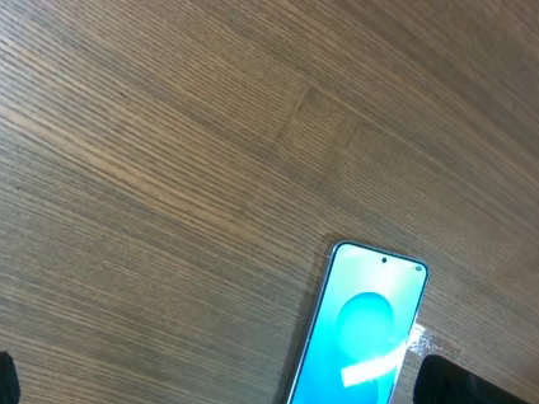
Is the phone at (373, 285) rightward of where the gripper currently is?
Yes
From the camera, how far is the phone (cm)? Reply in plain English.
24.9 centimetres, roughly.
